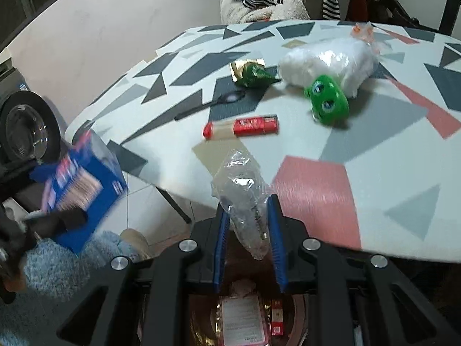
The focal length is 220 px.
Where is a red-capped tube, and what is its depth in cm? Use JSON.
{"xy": [265, 124], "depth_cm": 23.1}
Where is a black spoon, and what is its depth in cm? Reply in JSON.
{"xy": [232, 96], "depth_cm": 30.5}
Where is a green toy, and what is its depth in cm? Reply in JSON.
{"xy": [329, 103], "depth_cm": 20.6}
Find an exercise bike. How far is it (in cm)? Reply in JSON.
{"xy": [384, 8], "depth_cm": 81.5}
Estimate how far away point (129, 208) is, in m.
0.845
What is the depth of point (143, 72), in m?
0.508
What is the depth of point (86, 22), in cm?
82.0
